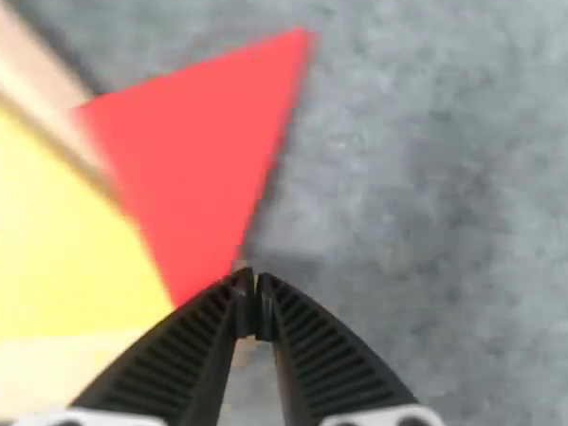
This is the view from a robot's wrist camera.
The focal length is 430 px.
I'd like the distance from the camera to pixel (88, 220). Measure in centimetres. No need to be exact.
approx. 12 centimeters
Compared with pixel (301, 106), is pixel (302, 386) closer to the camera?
yes
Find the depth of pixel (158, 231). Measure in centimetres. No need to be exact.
approx. 12 centimeters
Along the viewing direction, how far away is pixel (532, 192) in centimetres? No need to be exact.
approx. 15 centimeters
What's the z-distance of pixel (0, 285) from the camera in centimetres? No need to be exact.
approx. 12 centimeters
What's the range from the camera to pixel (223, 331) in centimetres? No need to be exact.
approx. 10 centimeters
